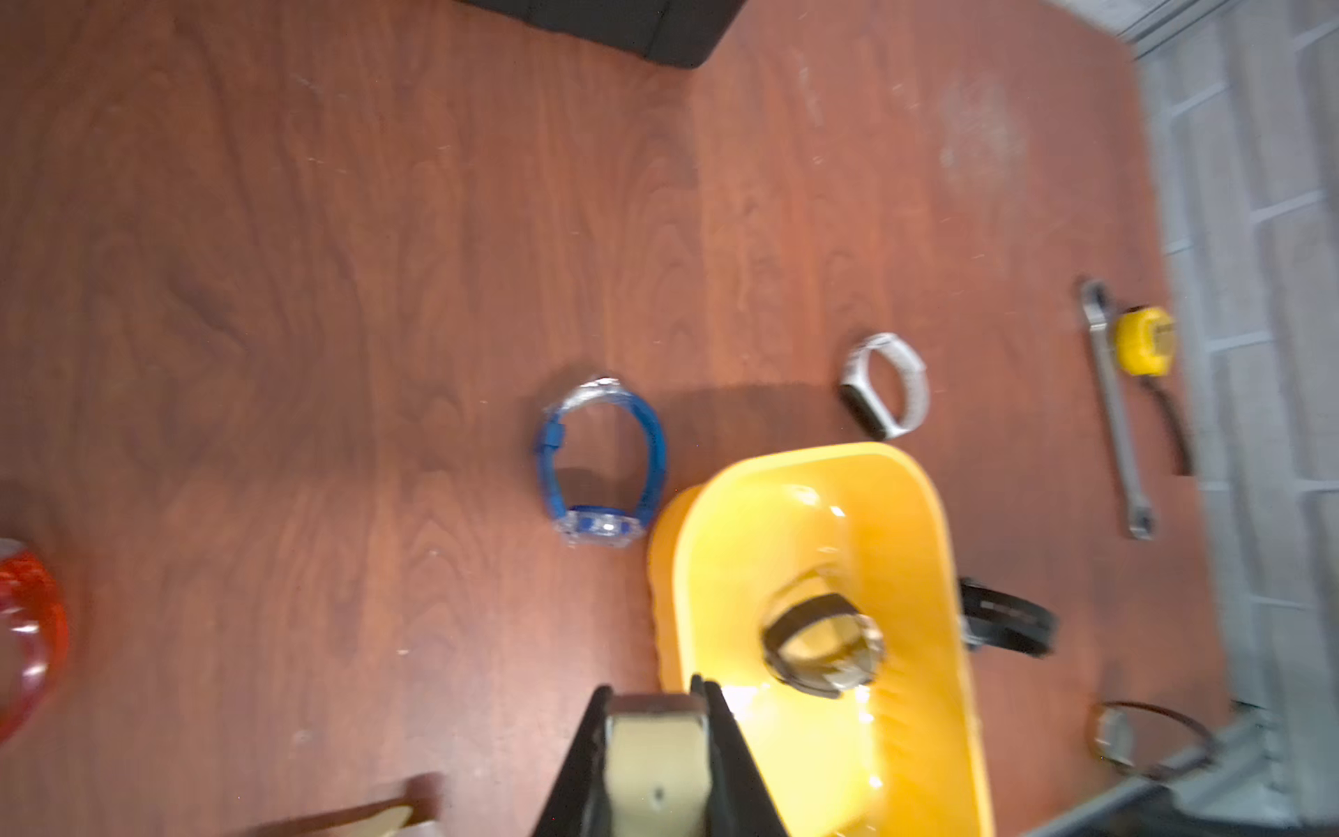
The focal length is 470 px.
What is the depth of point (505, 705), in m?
0.22
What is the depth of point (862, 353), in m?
0.32
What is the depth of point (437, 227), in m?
0.23
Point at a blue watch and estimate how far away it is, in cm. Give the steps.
Pixel: (588, 524)
Edges: (592, 379), (611, 545)
Apparent size = √((611 − 592)² + (545 − 379)²) = 167 px
Physical size ≈ 7.7 cm
Depth = focal length × physical size ÷ apparent size = 470 × 7.7 ÷ 167 = 21.7 cm
